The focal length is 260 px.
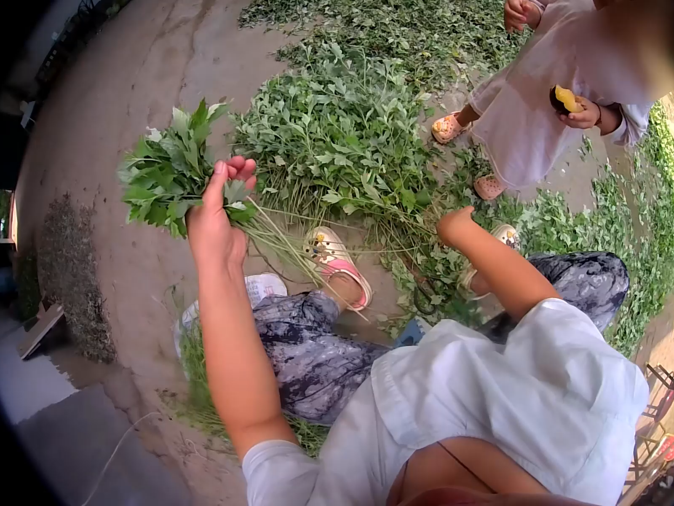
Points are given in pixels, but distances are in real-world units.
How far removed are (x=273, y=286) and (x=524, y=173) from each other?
0.712 metres

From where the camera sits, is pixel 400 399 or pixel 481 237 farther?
pixel 481 237

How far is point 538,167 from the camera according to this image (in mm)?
371

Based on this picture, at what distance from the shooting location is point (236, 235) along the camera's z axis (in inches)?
9.93

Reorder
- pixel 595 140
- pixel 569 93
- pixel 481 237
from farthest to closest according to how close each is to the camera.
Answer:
pixel 595 140, pixel 481 237, pixel 569 93

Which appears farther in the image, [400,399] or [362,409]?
[362,409]

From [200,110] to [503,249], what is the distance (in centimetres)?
43.0

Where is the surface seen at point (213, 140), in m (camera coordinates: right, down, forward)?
(-0.453, -0.394, 0.789)

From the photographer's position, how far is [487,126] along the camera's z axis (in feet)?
1.360

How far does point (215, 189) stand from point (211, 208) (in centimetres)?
2.0

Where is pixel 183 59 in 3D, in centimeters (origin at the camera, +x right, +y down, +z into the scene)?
(-75.9, -88.6, 79.3)

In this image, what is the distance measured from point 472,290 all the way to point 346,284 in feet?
1.174

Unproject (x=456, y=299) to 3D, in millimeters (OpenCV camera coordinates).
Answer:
(355, 143, 710)

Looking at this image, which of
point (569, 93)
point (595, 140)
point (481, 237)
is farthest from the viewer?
point (595, 140)

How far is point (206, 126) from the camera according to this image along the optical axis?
209 mm

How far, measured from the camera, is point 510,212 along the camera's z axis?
0.667 metres

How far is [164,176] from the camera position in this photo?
0.588ft

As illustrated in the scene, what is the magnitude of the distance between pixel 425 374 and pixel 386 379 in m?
0.051

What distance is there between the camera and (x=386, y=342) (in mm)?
743

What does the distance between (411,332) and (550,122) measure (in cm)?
62.6

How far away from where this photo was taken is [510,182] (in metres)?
0.451

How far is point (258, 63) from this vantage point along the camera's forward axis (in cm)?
75.8

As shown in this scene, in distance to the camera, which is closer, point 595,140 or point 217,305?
point 217,305
